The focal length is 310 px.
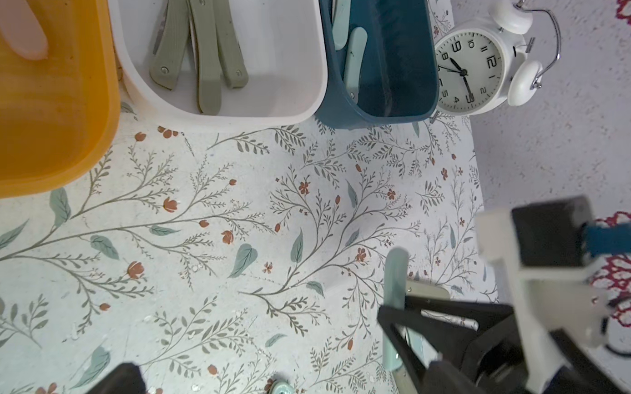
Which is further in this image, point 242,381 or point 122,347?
point 242,381

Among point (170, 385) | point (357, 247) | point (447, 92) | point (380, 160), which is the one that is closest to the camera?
point (170, 385)

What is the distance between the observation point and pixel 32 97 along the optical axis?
0.634ft

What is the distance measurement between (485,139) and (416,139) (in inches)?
9.55

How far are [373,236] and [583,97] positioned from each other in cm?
40.8

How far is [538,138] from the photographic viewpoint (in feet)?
1.84

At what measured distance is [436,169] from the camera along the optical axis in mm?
481

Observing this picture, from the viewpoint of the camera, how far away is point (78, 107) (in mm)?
208

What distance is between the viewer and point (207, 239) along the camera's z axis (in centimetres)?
26.0

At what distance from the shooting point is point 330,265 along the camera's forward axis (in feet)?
1.12

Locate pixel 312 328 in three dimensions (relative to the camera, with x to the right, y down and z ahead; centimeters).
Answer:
(-0.5, 13.0, 31.8)

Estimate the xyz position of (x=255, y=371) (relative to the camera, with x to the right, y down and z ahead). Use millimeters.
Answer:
(-57, 152, 277)

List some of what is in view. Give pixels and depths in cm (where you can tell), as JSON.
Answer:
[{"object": "yellow box", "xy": [17, 148], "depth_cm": 18.6}, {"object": "teal box", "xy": [420, 30], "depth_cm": 40.1}, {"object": "white box", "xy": [254, 114]}]

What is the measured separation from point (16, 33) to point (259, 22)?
18.8cm

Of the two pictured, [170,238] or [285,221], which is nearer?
[170,238]

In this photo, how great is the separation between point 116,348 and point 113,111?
0.16m

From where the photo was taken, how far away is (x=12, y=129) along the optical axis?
186mm

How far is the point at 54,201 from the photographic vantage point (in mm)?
195
